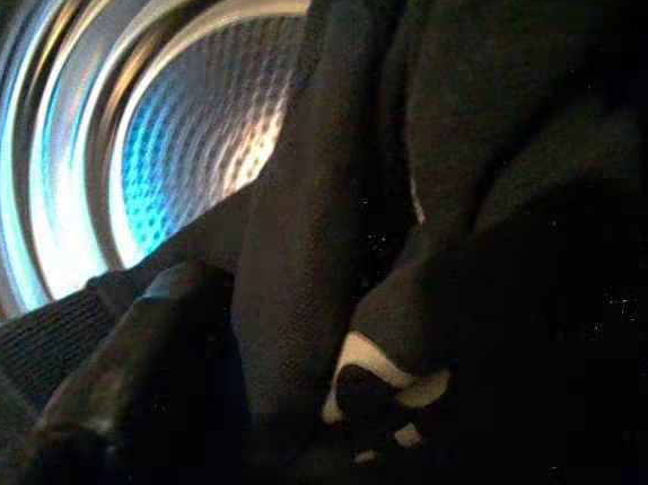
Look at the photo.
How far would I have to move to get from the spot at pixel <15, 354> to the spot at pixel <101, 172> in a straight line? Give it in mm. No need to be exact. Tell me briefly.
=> Approximately 380 mm.
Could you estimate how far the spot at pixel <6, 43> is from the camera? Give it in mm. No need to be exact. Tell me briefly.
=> Roughly 360 mm.
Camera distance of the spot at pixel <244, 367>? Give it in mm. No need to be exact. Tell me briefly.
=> 78 mm, roughly.
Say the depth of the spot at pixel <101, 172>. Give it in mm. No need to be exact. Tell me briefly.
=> About 426 mm from the camera.
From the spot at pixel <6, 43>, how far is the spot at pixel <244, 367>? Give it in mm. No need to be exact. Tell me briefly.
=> approx 415 mm
